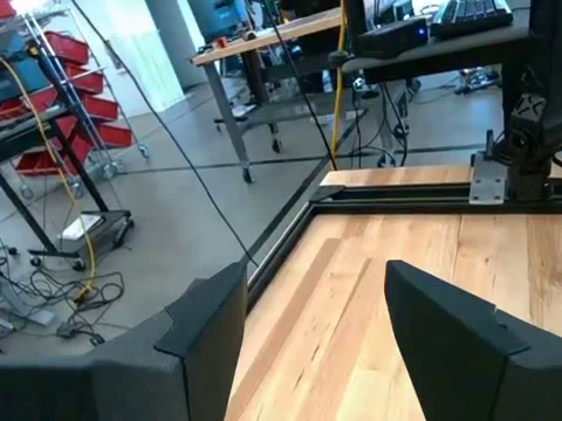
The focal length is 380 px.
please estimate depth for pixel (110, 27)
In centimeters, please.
485 cm
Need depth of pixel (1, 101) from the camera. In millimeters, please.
2302 mm
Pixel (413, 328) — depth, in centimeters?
9 cm
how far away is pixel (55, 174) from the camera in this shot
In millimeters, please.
4007 mm
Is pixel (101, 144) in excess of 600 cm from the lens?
no
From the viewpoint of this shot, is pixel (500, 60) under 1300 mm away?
yes
